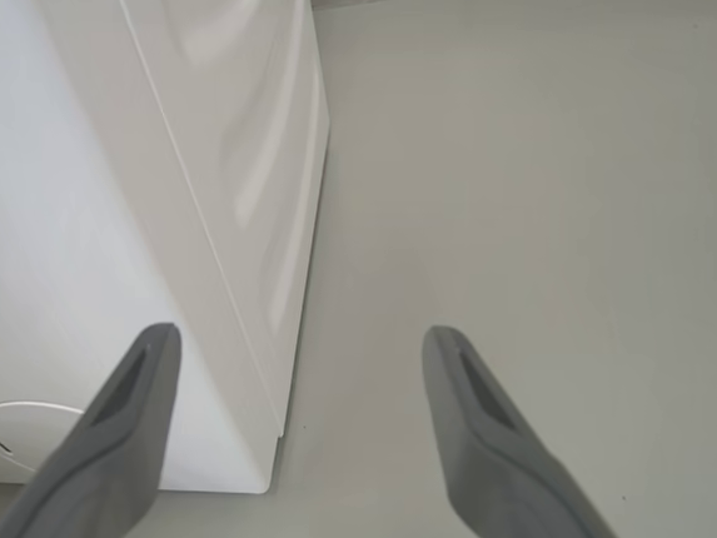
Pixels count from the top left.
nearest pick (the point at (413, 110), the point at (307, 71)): the point at (307, 71)
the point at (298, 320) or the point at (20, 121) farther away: the point at (298, 320)
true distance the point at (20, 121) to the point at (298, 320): 13 inches
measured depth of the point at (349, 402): 18 inches
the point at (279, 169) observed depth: 18 inches
